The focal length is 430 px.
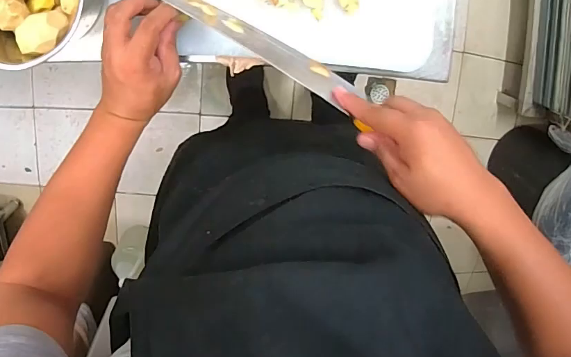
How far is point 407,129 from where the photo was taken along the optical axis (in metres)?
0.382

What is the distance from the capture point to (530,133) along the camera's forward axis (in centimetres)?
139.8

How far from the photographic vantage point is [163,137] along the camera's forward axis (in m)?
1.376

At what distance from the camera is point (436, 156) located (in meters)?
0.371

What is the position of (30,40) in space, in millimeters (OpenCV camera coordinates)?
(-275, -153, 390)

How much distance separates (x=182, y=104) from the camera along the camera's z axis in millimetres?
1353

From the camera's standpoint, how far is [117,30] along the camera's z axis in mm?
381

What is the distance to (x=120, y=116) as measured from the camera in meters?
0.448

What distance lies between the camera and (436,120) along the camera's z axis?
1.273 ft

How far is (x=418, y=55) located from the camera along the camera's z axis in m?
0.527

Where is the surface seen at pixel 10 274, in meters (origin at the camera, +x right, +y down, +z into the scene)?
(-0.258, 0.095, 0.338)
